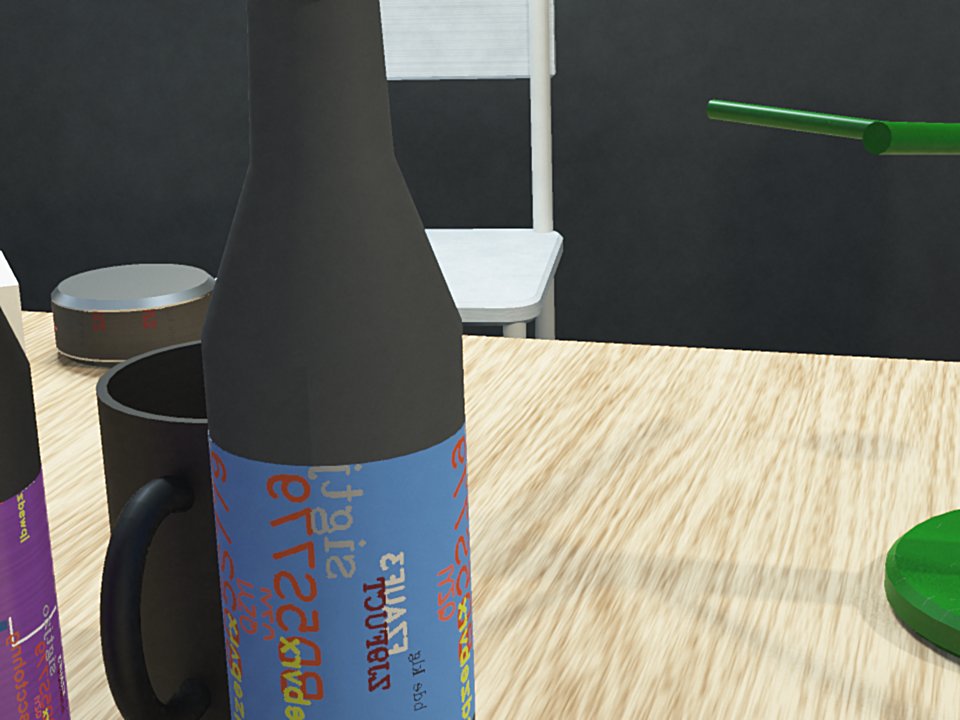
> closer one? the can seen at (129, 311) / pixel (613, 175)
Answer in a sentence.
The closer one is the can seen at (129, 311).
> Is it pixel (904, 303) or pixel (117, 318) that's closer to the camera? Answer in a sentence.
The closer one is pixel (117, 318).
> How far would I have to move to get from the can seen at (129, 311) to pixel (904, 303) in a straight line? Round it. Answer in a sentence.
That's roughly 244 cm.
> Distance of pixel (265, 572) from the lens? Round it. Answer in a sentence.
I'd say 37 cm.
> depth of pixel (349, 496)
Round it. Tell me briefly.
Maybe 36 cm.
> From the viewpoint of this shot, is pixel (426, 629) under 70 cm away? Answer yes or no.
yes
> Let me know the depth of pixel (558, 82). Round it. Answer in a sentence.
That's 303 cm.
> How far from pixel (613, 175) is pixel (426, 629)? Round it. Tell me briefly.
Just about 273 cm.
